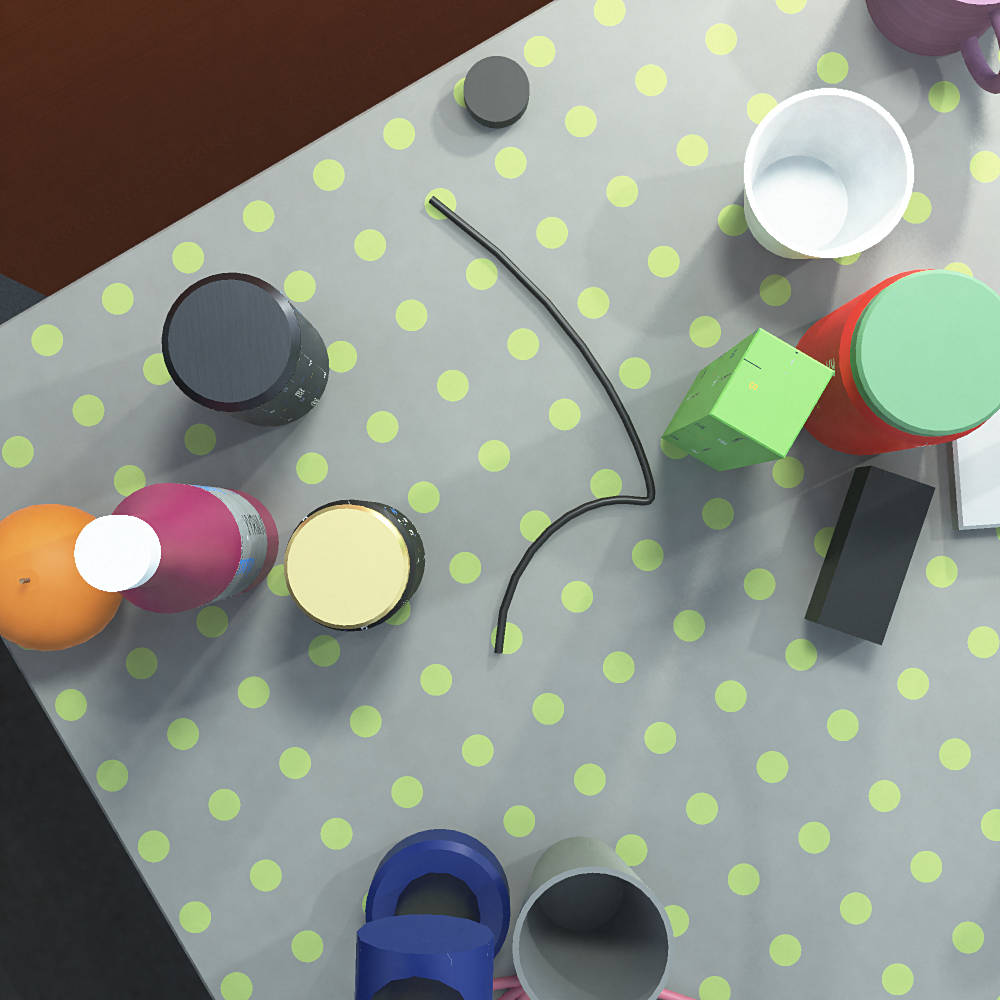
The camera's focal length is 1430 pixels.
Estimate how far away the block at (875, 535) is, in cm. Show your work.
True size ≈ 8.8 cm
Opposite edges: (843, 631), (896, 474)
Size in pixels = √((896 - 843)² + (631 - 474)²) = 166 px
Depth = focal length · true size / size in pixels = 1430 · 8.8 / 166 = 75.8 cm
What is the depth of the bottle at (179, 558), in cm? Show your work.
True size ≈ 5.8 cm
Opposite edges: (158, 484), (193, 607)
Size in pixels = √((193 - 158)² + (607 - 484)²) = 128 px
Depth = focal length · true size / size in pixels = 1430 · 5.8 / 128 = 64.8 cm
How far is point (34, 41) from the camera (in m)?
0.95
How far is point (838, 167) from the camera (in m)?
0.79
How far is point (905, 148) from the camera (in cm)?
72.2
